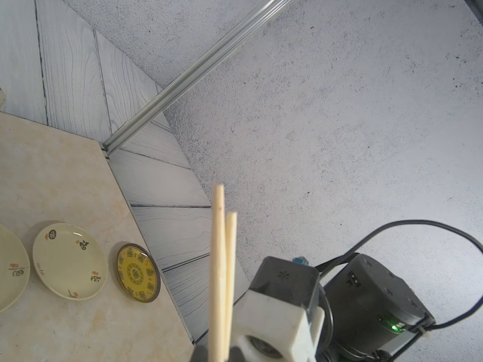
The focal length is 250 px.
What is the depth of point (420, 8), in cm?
56.0
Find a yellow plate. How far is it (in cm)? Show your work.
Location: (139, 275)
Edges: (121, 247), (153, 299)
Span in pixels = sqrt((153 - 121)^2 + (299 - 247)^2) = 61 px
Actual span: about 14.9 cm
Distance from the camera = focal length * actual span / span in pixels = 250 * 14.9 / 61 = 61.1 cm
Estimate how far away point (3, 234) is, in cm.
39.2
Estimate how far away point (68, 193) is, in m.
0.560
